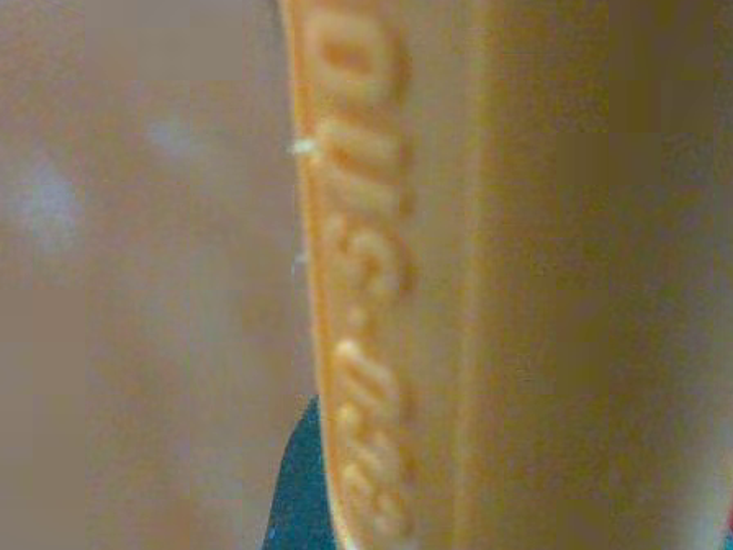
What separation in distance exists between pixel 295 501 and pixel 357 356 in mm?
25

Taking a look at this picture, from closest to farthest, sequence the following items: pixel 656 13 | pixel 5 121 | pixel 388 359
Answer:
pixel 656 13 < pixel 388 359 < pixel 5 121

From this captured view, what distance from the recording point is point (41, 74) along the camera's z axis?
35.9 cm

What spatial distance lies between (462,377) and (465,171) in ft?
0.06

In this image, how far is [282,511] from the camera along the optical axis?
0.08m

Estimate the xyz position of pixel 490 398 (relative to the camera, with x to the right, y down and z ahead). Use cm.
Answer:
(1.0, 1.0, 5.6)

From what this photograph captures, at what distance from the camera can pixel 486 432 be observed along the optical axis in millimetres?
57

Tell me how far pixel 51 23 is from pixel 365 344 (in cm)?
35.9

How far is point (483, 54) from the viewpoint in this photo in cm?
4.4

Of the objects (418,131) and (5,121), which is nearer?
(418,131)

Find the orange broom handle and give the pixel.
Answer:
[530,249]

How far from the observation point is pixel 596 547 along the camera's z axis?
0.06 meters

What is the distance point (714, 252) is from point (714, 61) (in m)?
0.01

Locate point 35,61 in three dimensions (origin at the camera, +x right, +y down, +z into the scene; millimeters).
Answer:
(-173, -112, 355)

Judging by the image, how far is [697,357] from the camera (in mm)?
51

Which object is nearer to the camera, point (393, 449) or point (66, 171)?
point (393, 449)

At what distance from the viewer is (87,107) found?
0.38m

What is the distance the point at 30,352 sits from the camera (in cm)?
42.1
